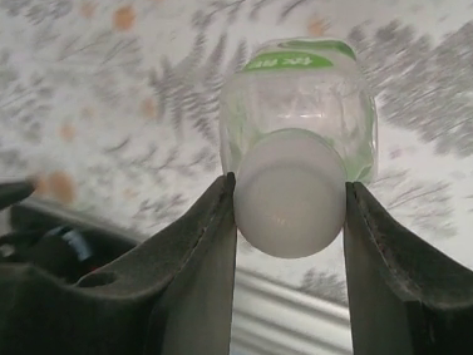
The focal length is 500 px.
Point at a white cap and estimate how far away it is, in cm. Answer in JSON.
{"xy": [291, 176], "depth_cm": 14.0}
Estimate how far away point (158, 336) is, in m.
0.061
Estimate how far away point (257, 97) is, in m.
0.179
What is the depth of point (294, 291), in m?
0.425
